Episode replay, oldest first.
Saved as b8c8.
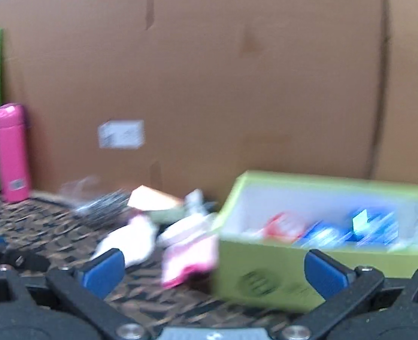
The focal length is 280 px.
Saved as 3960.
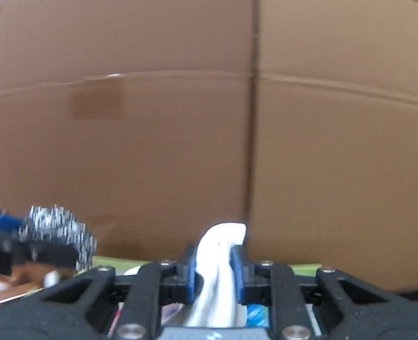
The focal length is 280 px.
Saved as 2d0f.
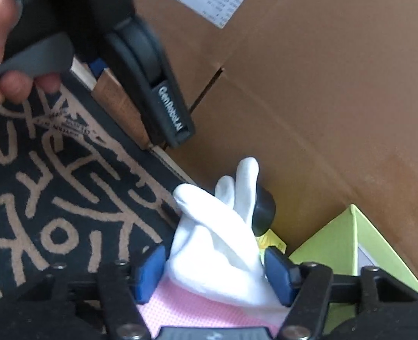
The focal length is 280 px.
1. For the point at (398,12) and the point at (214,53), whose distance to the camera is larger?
The point at (214,53).
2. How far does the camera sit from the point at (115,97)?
Approx. 0.205 m.
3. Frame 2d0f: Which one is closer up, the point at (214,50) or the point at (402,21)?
The point at (402,21).
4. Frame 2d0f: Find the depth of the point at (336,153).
Approx. 0.195 m.
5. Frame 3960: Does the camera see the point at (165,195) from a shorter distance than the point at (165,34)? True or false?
False.
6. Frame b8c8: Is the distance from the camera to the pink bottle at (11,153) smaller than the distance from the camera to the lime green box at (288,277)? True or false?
False.
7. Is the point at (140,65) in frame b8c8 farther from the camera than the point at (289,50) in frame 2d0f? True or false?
True.
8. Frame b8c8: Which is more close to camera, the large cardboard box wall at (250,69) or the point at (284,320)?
The point at (284,320).
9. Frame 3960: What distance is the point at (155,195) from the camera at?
Approx. 0.279 m.
